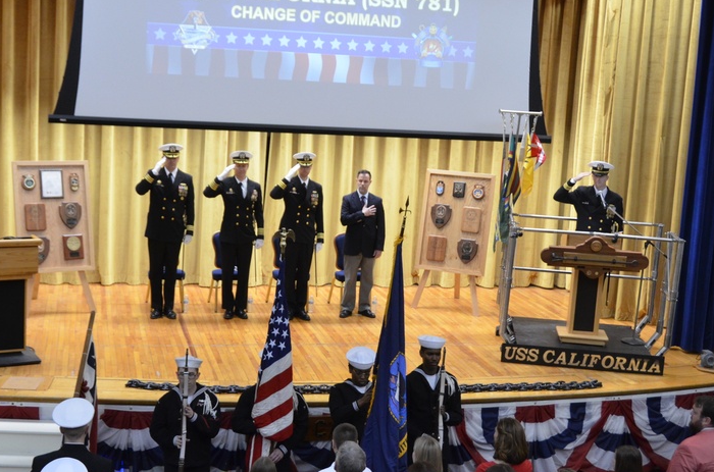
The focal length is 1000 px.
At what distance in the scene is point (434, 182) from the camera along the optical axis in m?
10.8

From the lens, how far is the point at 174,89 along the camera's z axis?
9103mm

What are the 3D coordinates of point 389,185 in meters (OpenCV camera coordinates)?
(0.38, -0.61, 11.84)

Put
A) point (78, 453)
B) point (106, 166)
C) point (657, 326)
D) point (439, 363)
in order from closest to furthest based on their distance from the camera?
point (78, 453), point (439, 363), point (657, 326), point (106, 166)

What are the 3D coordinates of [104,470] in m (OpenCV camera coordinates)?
(-1.22, 1.13, 4.81)

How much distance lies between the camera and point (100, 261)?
10975 mm

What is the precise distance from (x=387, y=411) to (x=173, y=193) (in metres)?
3.86

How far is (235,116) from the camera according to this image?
9.22 m

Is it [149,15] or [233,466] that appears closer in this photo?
[233,466]

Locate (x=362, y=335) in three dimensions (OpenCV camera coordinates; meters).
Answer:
(0.05, 0.93, 9.29)

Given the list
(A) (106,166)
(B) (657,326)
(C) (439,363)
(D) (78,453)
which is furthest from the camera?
(A) (106,166)

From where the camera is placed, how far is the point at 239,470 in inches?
280

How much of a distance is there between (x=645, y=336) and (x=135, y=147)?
5742mm

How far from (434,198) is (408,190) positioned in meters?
1.24

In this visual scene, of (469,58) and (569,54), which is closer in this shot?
(469,58)

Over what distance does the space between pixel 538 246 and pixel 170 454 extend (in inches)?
283

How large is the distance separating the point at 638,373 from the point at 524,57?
10.7 feet

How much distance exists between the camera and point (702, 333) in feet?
30.9

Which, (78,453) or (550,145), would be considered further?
(550,145)

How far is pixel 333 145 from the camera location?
11.6 meters

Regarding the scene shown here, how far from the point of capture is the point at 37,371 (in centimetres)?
751

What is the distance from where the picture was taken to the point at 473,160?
12.1 m

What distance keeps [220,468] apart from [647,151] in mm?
5739
